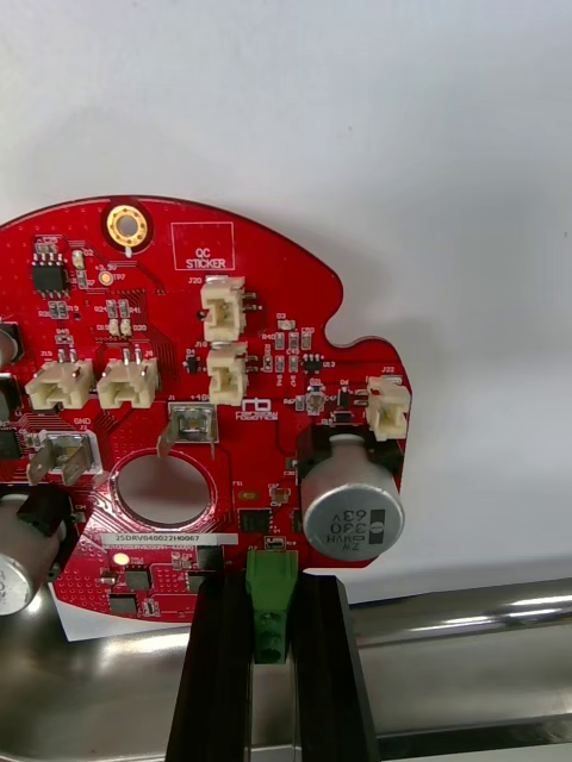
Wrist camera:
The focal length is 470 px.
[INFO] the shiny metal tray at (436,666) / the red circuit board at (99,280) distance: 5 inches
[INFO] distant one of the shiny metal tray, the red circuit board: The shiny metal tray
